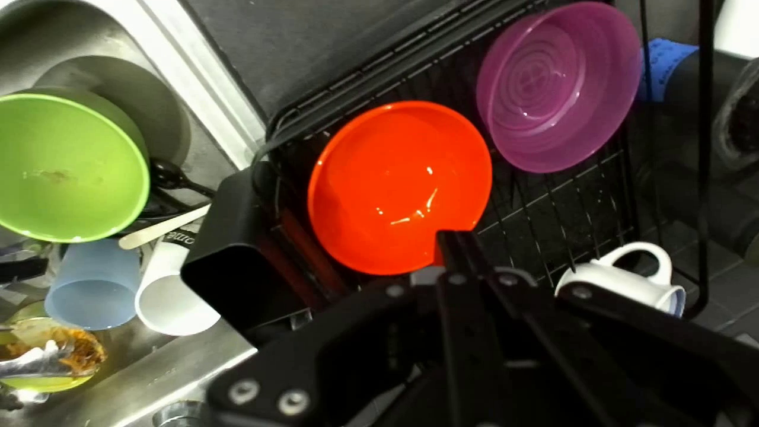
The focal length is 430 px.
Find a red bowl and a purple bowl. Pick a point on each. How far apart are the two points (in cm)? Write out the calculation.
Red bowl: pixel (401, 187), depth ≈ 37.0 cm
Purple bowl: pixel (557, 86), depth ≈ 35.8 cm
Gap across the image ≈ 15.2 cm
Depth gap = 37.0 − 35.8 = 1.2 cm
Distance = √(gap across the image² + depth gap²) = √(15.2² + 1.2²) = 15.2 cm
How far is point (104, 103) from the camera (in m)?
0.413
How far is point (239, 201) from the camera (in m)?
0.286
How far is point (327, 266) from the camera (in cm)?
31.3
